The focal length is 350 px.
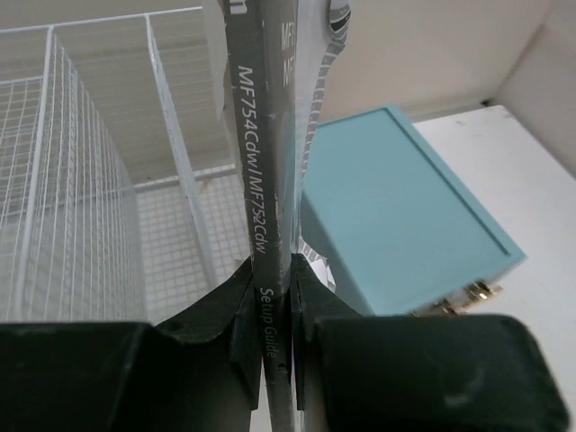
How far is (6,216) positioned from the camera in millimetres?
490

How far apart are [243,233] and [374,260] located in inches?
9.00

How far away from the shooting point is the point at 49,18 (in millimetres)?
347

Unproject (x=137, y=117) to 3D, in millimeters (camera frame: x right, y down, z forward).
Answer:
(-197, -133, 449)

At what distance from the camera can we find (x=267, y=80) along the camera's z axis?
0.070 meters

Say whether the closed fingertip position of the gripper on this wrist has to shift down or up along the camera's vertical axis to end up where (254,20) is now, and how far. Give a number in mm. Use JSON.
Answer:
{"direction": "up", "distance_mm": 53}

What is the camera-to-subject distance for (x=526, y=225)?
51.7 cm

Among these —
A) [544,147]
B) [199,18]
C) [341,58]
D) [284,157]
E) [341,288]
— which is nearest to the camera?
[284,157]

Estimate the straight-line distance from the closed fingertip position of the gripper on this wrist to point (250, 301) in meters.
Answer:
0.055

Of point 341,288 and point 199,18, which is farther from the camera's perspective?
point 199,18

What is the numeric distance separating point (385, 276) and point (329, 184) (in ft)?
0.360

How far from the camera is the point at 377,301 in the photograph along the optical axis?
293mm

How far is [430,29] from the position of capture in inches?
20.09

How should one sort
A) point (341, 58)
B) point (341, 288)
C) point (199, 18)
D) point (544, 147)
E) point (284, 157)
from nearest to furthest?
1. point (284, 157)
2. point (341, 288)
3. point (199, 18)
4. point (341, 58)
5. point (544, 147)

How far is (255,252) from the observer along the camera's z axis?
9.5 centimetres

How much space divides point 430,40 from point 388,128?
0.228 m

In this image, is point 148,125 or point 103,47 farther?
point 148,125

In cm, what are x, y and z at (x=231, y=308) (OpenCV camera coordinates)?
(-1.5, 2.1, 8.7)

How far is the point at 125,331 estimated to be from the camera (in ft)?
0.111

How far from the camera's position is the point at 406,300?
0.295 metres

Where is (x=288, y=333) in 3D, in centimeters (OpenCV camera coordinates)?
(-0.1, 3.5, 11.1)

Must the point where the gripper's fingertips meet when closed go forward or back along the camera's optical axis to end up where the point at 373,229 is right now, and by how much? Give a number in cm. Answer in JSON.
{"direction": "forward", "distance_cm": 18.2}

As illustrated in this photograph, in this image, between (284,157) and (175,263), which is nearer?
(284,157)

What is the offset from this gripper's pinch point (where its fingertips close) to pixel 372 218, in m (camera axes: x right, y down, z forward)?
(0.084, -0.019, 0.189)

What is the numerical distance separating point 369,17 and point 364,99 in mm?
140

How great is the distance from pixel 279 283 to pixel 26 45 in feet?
1.323
